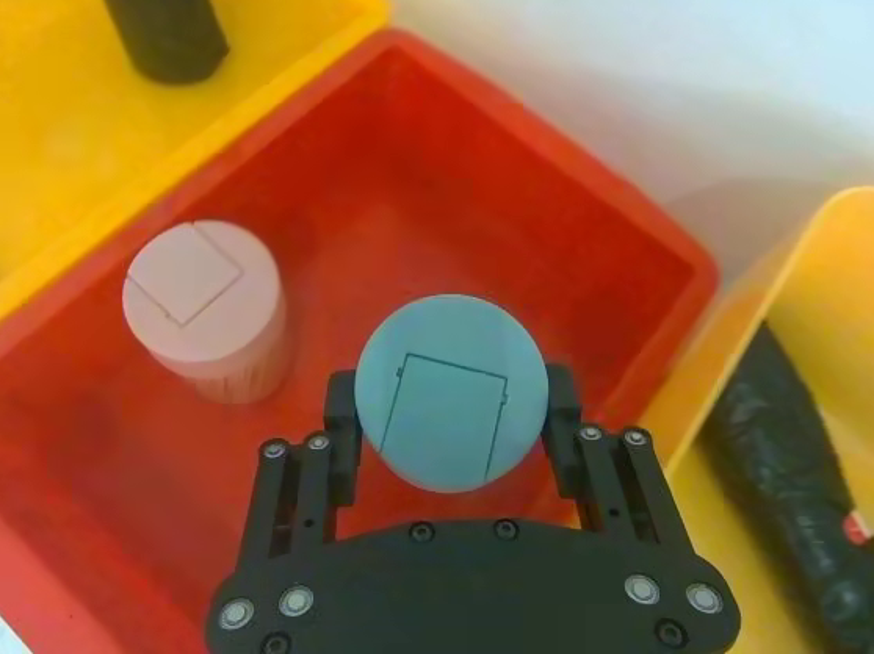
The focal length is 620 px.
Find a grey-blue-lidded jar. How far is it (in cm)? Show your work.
Location: (451, 379)
Endpoints: (383, 459), (519, 323)
Size in the image = √((519 - 383)² + (459 - 323)²) = 192 px
True size ≈ 4.9 cm
Depth = focal length × true size / size in the image = 620 × 4.9 / 192 = 15.8 cm
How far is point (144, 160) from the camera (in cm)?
30.6
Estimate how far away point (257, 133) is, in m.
0.24
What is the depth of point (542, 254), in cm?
30.2
